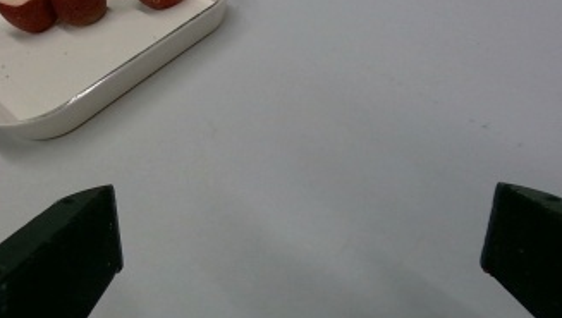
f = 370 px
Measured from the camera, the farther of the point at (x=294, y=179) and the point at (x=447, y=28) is the point at (x=447, y=28).
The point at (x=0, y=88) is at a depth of 19.4 cm.
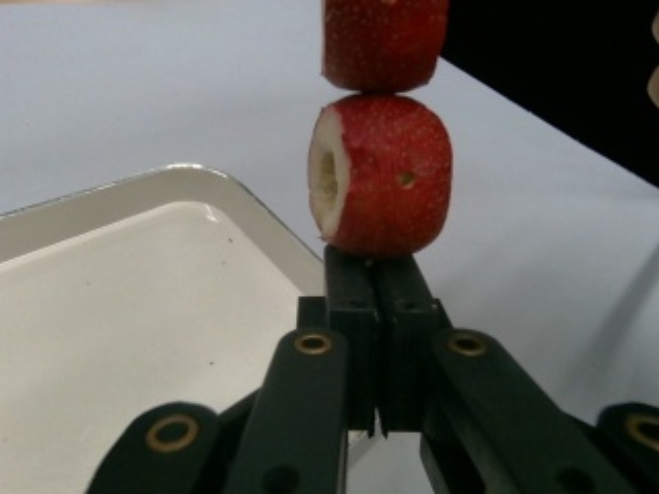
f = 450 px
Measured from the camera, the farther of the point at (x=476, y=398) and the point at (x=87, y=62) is the point at (x=87, y=62).
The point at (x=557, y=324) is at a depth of 23.8 cm.
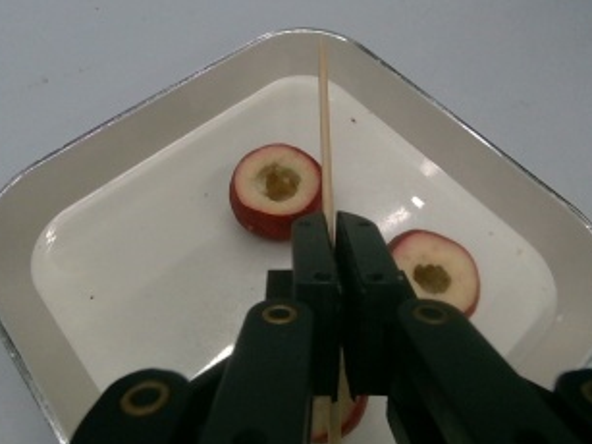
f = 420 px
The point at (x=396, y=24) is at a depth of 19.8 cm.
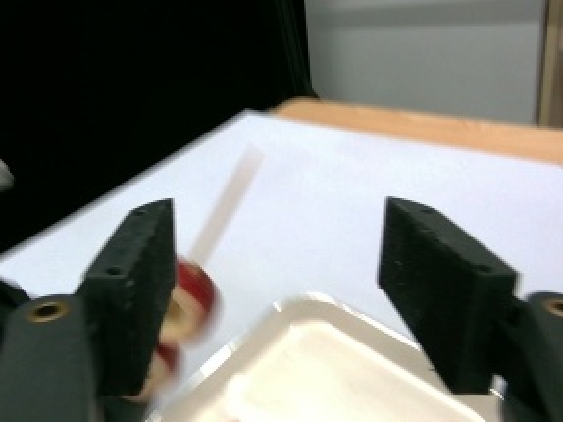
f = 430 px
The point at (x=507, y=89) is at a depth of 142.7 cm.
